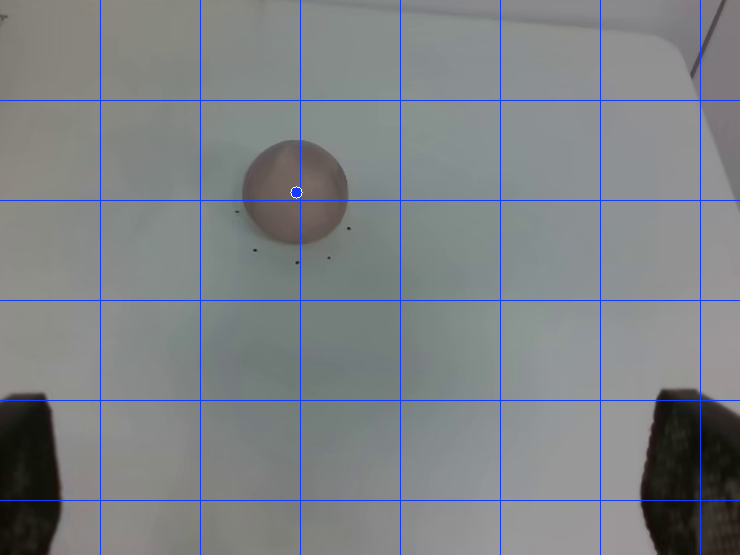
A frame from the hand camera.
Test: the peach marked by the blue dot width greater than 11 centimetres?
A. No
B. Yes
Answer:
A
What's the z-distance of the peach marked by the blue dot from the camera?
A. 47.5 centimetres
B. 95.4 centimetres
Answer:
A
